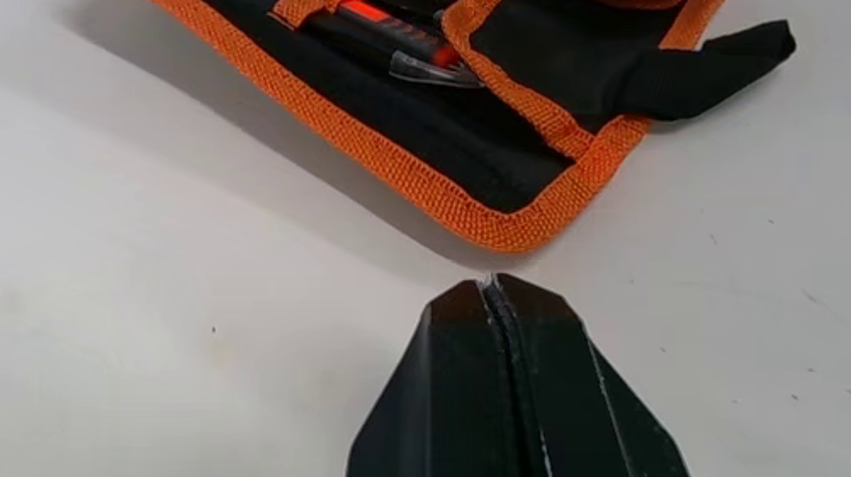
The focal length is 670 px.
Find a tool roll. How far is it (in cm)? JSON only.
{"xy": [484, 22], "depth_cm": 19.9}
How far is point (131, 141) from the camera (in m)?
0.186
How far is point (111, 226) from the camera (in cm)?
16.8
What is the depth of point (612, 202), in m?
0.172
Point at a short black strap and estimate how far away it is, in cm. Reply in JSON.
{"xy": [673, 85], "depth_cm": 18.5}
